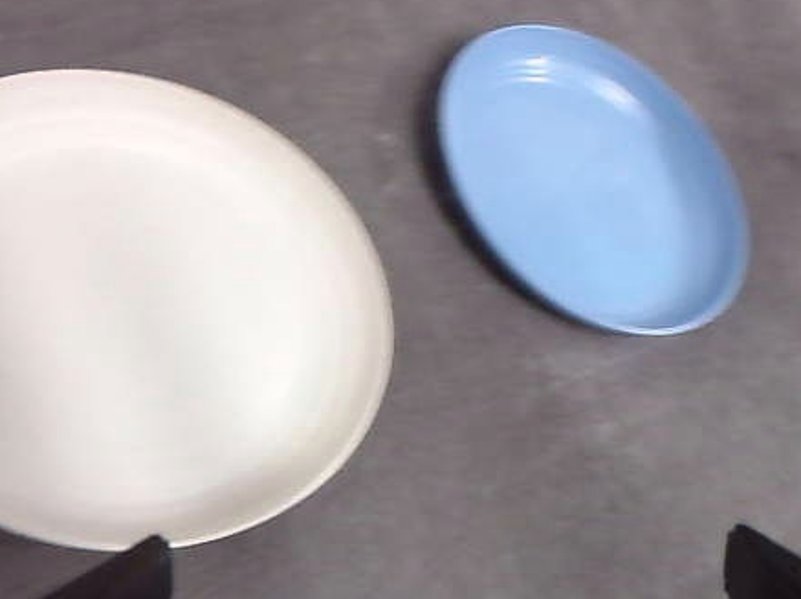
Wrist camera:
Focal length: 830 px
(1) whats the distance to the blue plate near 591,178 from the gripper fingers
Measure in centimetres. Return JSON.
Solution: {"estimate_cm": 40.5}
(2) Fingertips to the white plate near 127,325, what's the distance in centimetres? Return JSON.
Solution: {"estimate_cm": 25.2}
